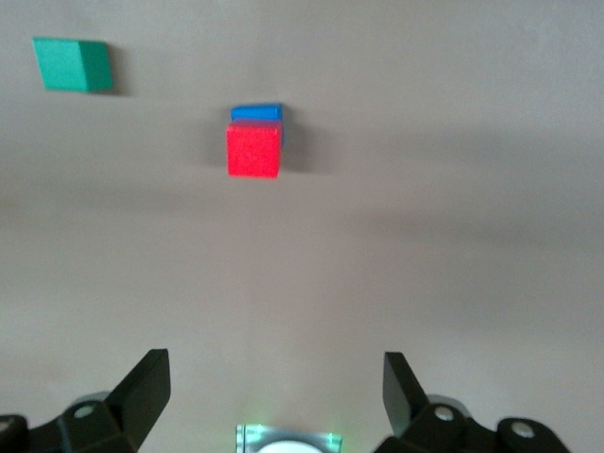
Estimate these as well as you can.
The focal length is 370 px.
**Question:** Give me the side offset to the red block, measured from the fingertips. (Unit: centimetres)
**Answer:** left: 3.8 cm

**Question:** Gripper vs the red block in the camera picture: move up or move down to point straight at it?
**Answer:** up

**Question:** How far forward must the end effector still travel before its fingertips come level with the red block, in centimetres?
**Answer:** 20.6 cm

